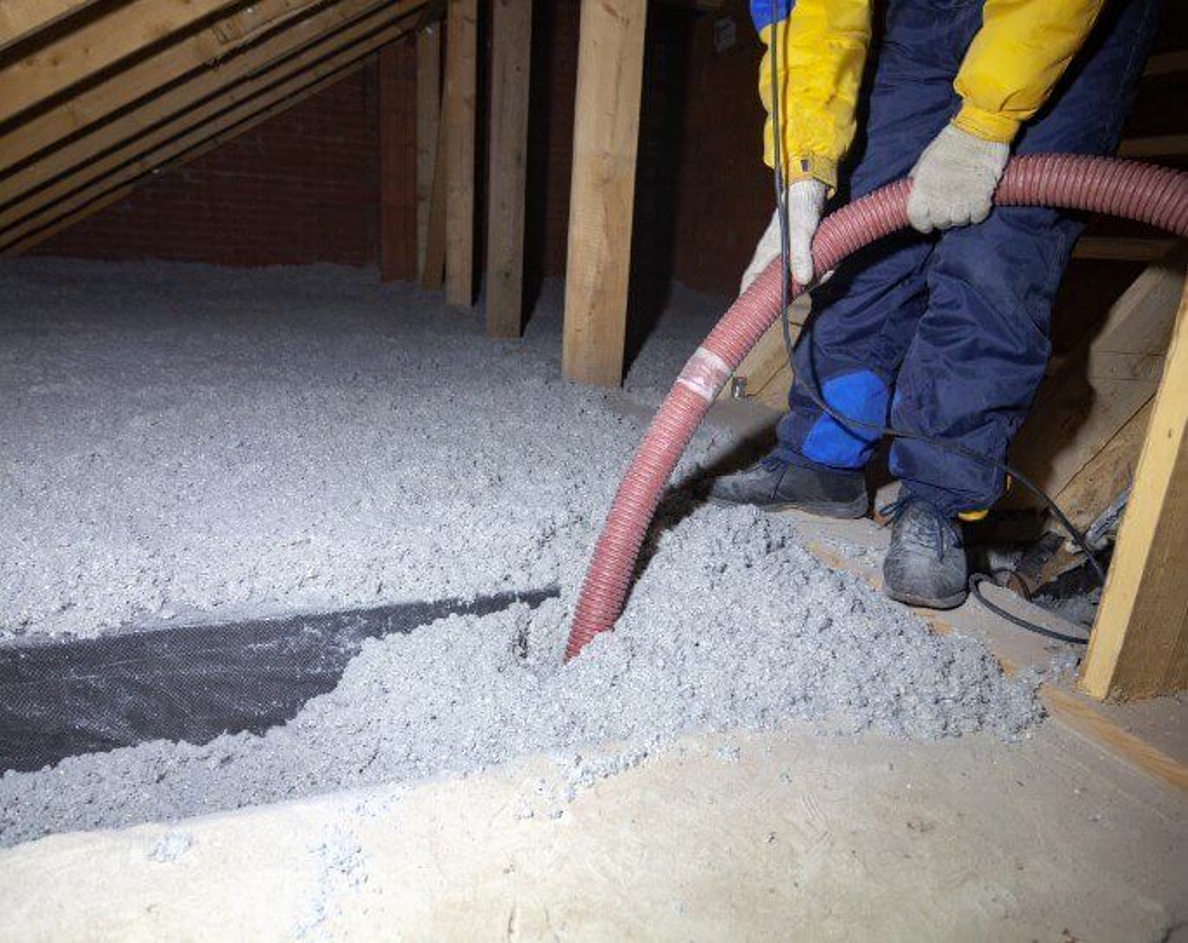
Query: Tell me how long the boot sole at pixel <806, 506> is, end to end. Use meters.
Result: 0.28 metres.
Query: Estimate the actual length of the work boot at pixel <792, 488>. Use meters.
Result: 0.28 metres.
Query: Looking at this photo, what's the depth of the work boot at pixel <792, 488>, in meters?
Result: 1.67 metres.
